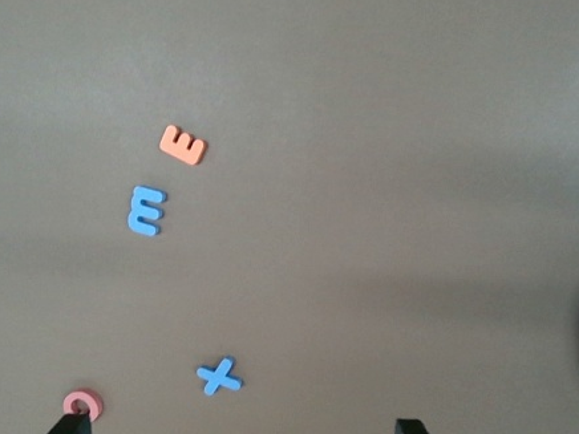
Q1. How far is it from point (101, 211) over to point (258, 193)? Answer in centimeters. Number only.
A1. 13.0

Q2. Can you tell how far point (198, 147) is from the camera? Answer in centimeters. Number only.
A2. 39.2

Q3. If you stretched a string from point (7, 232) straight to point (146, 284), how long would it be? Answer in centimeters. Number only.
A3. 12.7

Q4. Estimate the camera's range to point (7, 232). Answer in centimeters. Number only.
A4. 42.5

